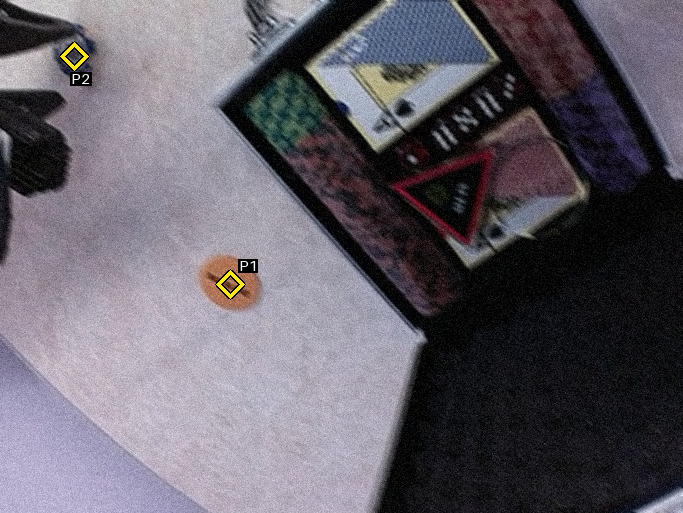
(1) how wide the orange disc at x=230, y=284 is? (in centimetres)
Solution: Best guess: 5.1 centimeters.
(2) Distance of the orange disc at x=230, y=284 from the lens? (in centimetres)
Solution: Approximately 37.1 centimeters.
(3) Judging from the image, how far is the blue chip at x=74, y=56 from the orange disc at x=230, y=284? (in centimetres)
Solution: Straight line: 21.2 centimeters.
